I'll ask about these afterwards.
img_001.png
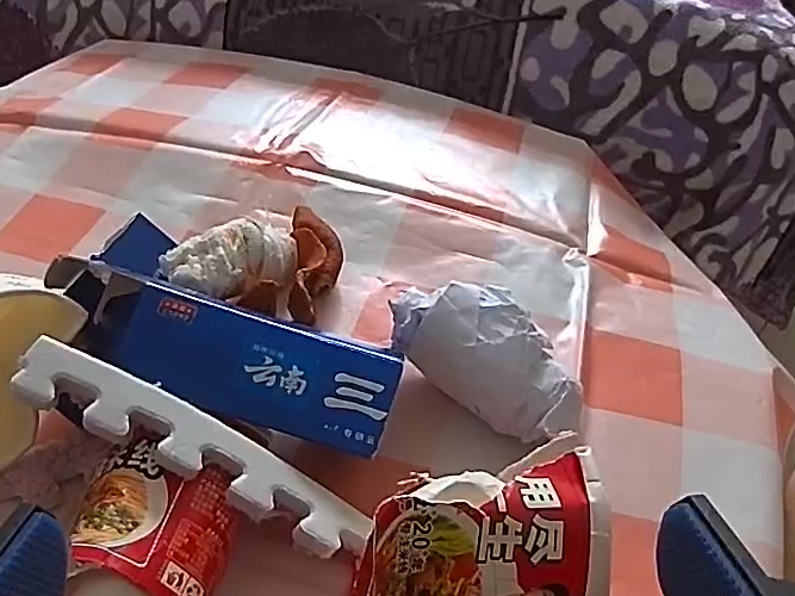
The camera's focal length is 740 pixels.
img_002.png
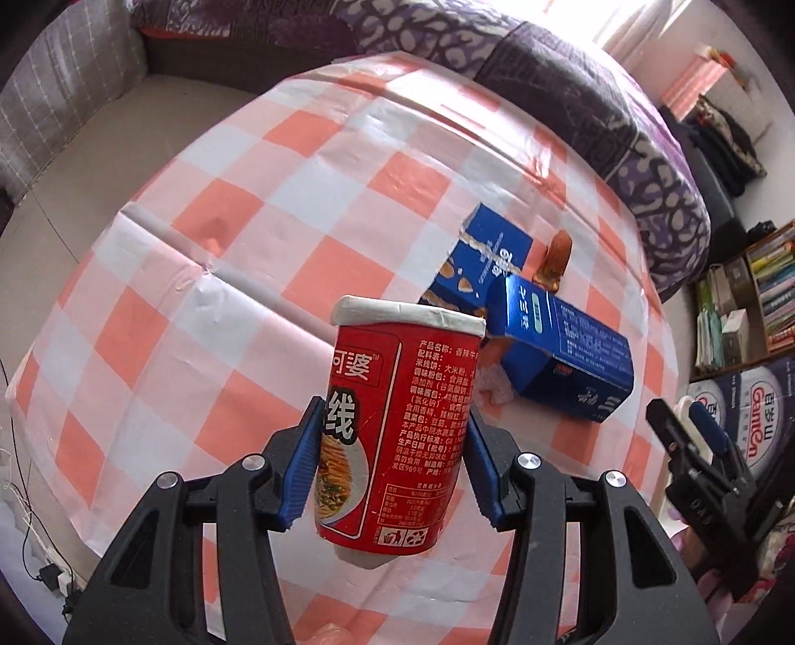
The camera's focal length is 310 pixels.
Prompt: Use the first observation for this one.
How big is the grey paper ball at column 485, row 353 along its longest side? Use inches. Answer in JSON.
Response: {"value_in": 3.7}

